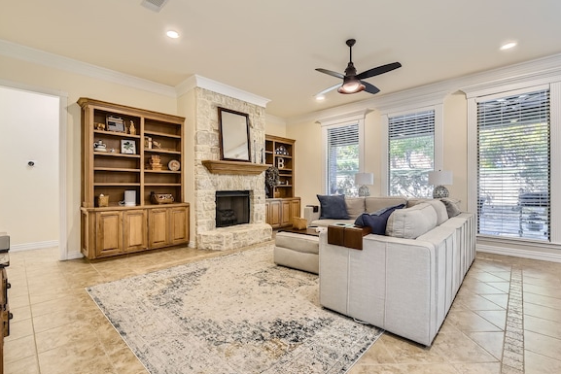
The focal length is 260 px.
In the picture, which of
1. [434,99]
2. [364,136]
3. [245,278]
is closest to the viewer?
[245,278]

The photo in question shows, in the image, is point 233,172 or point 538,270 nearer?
point 538,270

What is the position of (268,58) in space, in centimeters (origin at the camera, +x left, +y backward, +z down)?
(19, -408, -200)

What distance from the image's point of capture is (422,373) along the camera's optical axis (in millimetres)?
1602

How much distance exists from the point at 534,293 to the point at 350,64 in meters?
3.41

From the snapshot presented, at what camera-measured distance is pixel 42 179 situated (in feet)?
16.0

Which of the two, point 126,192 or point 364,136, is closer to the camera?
point 126,192

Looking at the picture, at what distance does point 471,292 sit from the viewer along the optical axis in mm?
2866

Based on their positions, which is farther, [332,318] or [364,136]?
[364,136]

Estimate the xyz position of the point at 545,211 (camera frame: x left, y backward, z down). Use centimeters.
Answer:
(-416, -414, 38)

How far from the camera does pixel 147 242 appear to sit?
14.3 ft

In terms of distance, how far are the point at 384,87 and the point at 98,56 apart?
5043 mm

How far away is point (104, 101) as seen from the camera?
416 cm

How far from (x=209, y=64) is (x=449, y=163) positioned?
4679mm

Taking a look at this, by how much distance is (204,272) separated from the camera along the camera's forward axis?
3.42 meters

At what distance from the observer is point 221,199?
5.37 meters

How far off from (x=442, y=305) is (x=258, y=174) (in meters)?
4.35

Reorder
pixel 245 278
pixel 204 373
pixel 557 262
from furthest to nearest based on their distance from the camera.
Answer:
pixel 557 262 → pixel 245 278 → pixel 204 373

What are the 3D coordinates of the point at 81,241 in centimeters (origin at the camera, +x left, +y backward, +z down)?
(323, -413, 88)

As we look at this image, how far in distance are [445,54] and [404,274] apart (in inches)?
146

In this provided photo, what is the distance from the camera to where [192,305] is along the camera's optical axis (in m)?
2.48

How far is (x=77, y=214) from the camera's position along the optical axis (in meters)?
4.12

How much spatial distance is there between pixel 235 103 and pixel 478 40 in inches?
160
